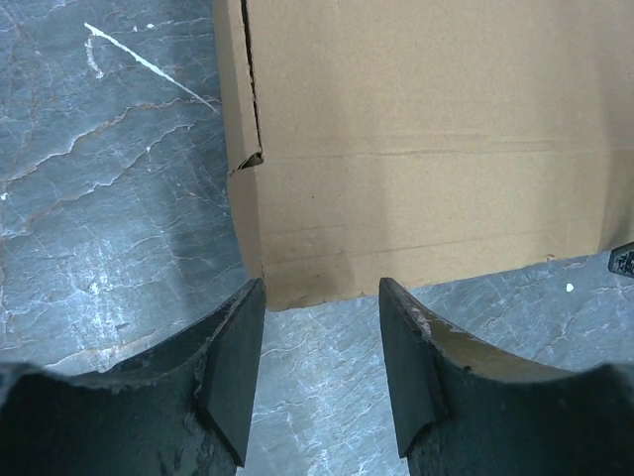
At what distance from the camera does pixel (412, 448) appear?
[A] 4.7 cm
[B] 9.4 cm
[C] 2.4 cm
[B] 9.4 cm
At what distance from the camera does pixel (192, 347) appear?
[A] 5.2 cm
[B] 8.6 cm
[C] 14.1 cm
[B] 8.6 cm
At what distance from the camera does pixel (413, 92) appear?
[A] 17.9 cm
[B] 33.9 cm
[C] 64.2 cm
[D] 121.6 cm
[A] 17.9 cm
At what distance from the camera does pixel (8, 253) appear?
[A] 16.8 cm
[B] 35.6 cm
[A] 16.8 cm
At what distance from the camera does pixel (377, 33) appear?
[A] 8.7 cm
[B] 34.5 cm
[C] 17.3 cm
[C] 17.3 cm
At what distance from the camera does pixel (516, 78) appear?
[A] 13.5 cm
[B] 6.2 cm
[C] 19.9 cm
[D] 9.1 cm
[C] 19.9 cm
